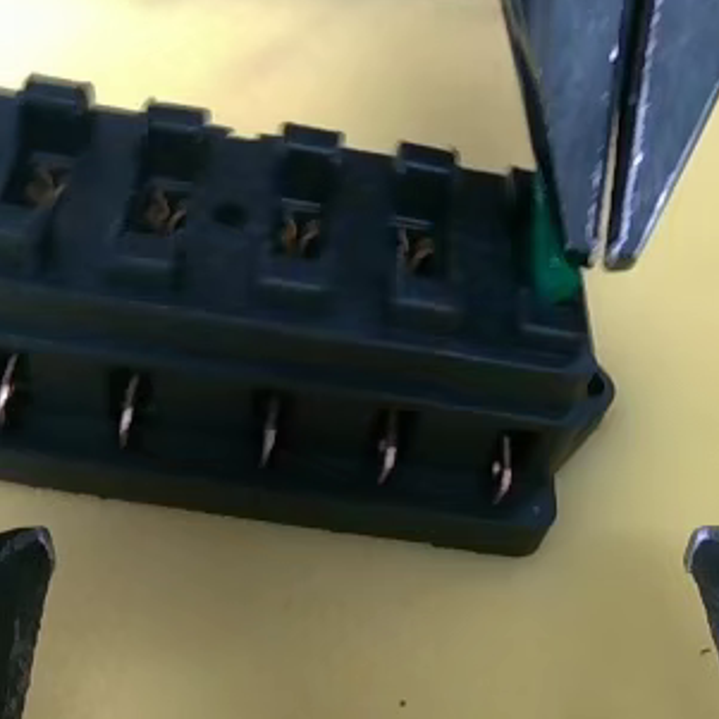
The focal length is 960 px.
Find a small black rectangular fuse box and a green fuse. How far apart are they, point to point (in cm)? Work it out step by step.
Small black rectangular fuse box: at (151, 306), depth ≈ 10.9 cm
Green fuse: at (555, 278), depth ≈ 10.9 cm
Gap across the image ≈ 4.6 cm
Depth gap = 10.9 - 10.9 = 0.0 cm
Distance = √(gap across the image² + depth gap²) = √(4.6² + 0.0²) = 4.6 cm
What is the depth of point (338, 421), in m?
0.117
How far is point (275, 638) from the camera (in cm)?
11.9
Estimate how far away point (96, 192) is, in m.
0.117
